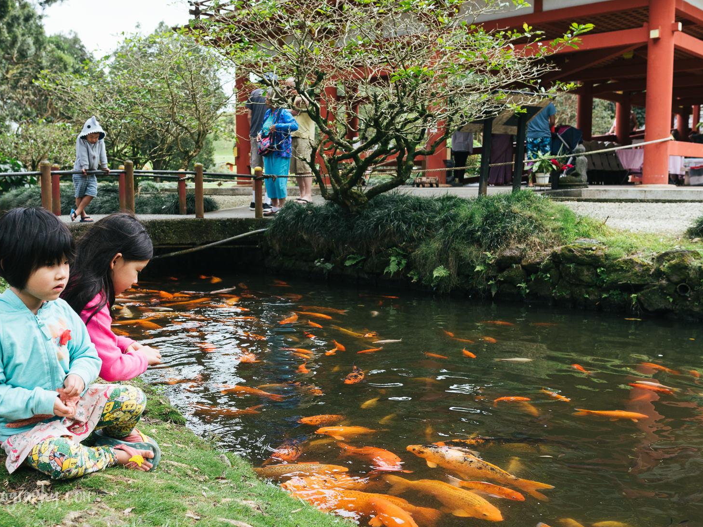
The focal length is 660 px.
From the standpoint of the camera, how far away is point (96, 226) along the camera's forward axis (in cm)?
305

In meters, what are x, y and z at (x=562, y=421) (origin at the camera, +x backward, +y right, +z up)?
(-4.66, 1.47, -1.10)

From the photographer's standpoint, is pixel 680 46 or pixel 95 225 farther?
pixel 680 46

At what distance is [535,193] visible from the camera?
10.5m

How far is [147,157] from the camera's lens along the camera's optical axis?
1703cm

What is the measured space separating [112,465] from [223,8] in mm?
10506

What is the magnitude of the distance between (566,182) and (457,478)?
1099cm

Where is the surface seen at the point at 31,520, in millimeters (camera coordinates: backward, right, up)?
(-2031, -996, -801)

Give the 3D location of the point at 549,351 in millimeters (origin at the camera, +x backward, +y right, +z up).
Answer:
(-6514, 1937, -860)

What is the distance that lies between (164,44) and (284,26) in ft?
18.4

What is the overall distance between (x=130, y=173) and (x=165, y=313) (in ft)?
12.2

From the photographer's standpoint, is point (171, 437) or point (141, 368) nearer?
point (141, 368)

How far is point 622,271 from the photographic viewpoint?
8.20 meters

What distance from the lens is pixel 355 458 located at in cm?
395

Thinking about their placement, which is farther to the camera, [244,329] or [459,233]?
[459,233]

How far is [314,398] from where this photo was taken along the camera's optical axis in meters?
5.03

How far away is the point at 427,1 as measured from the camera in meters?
9.15

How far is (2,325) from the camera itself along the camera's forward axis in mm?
2402

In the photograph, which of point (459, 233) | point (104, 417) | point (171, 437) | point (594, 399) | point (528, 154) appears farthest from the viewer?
point (528, 154)

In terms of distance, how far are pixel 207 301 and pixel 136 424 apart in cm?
553

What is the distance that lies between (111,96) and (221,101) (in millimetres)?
3048

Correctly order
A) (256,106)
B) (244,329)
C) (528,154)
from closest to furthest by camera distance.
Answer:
(244,329) < (256,106) < (528,154)

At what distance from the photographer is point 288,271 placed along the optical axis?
11.3 metres
